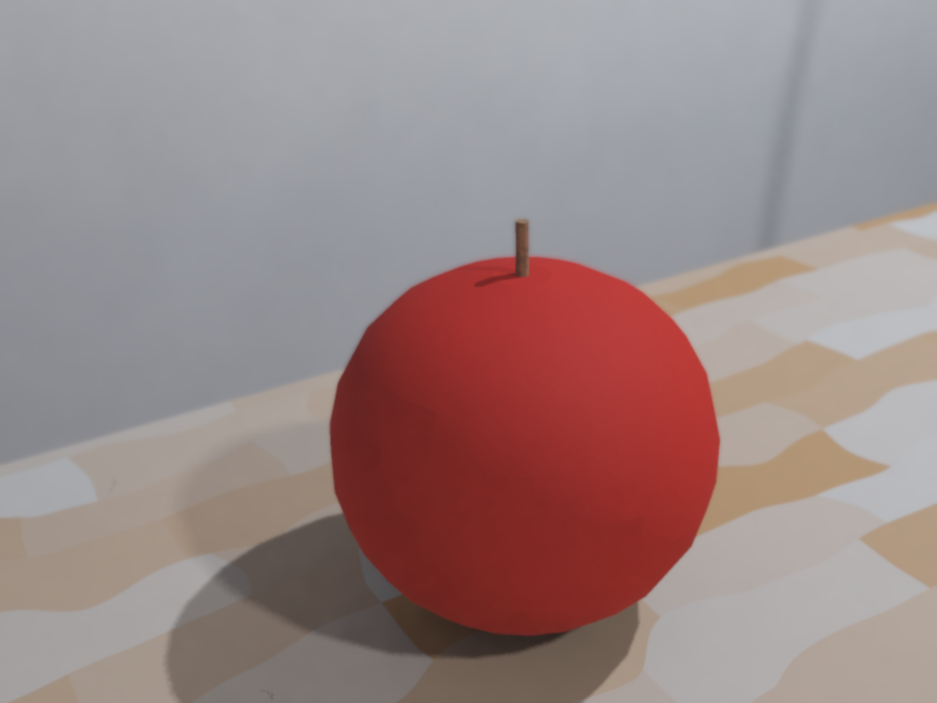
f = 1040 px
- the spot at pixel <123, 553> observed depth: 23 cm
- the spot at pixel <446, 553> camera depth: 17 cm
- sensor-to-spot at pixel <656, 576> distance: 18 cm
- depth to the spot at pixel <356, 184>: 48 cm
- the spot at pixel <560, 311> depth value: 18 cm
